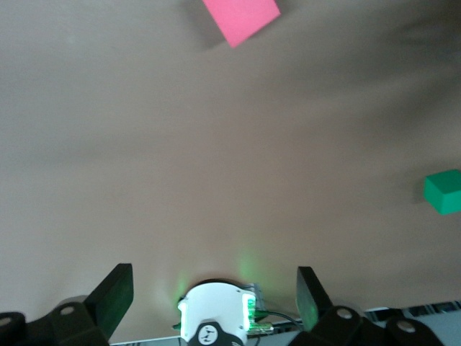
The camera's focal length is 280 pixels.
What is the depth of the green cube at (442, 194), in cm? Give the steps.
Actual size ≈ 7.2 cm
Edge pixels: (442, 172), (442, 214)
Apparent size = 214 − 172 = 42 px
Depth = focal length × actual size / apparent size = 280 × 7.2 / 42 = 48.0 cm
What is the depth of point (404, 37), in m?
0.35
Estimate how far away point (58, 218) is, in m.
0.51
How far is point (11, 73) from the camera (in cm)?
36.1
